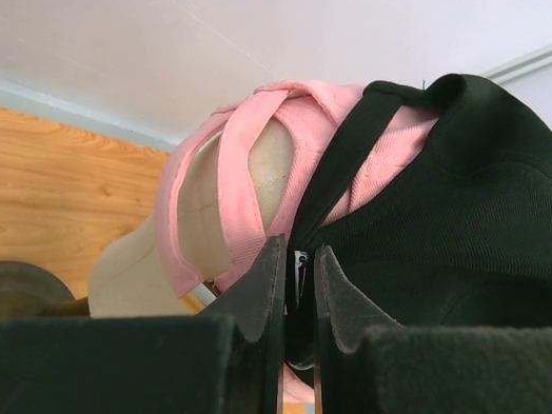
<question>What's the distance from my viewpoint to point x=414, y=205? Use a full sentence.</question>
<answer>The camera is separated from point x=414, y=205 by 6.3 inches.</answer>
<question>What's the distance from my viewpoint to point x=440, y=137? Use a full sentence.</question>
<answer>The camera is separated from point x=440, y=137 by 6.6 inches.</answer>
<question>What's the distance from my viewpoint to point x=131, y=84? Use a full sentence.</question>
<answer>The camera is separated from point x=131, y=84 by 22.2 inches.</answer>
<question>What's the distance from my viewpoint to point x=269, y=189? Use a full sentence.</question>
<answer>The camera is separated from point x=269, y=189 by 6.5 inches.</answer>
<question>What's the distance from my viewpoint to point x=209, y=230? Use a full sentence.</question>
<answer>The camera is separated from point x=209, y=230 by 6.7 inches.</answer>
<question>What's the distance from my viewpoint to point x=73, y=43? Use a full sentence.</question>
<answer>The camera is separated from point x=73, y=43 by 18.3 inches.</answer>
